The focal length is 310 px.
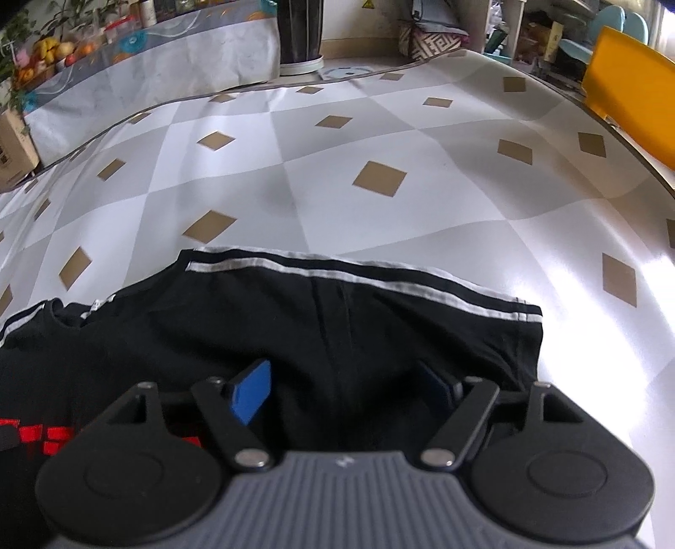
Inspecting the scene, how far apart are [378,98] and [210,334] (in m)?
0.491

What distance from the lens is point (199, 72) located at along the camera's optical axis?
3.222 ft

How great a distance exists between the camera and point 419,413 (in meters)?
0.131

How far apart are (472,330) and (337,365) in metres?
0.078

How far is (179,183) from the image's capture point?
0.324 meters

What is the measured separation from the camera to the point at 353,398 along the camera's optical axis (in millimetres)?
141

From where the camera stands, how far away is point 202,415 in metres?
0.073

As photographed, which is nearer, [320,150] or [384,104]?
[320,150]

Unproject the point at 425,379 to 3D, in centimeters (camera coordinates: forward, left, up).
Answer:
(12.4, -3.4, -3.6)

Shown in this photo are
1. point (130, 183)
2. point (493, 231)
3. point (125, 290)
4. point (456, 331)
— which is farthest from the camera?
point (130, 183)

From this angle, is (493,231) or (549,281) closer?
(549,281)

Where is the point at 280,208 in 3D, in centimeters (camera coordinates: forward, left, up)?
(28.4, 6.0, 7.7)

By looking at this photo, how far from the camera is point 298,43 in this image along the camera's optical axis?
1050 mm

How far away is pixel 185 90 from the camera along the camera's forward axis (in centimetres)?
102.0

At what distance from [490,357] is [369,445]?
0.260 ft

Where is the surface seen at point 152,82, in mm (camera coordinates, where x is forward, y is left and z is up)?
(916, 810, 881)

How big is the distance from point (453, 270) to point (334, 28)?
1.721m

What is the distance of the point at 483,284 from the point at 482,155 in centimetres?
19.0

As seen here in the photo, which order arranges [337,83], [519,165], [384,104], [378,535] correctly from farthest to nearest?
[337,83] → [384,104] → [519,165] → [378,535]

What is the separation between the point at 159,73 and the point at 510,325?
1466 millimetres

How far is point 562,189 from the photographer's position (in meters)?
0.268

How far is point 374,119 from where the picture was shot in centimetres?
39.9
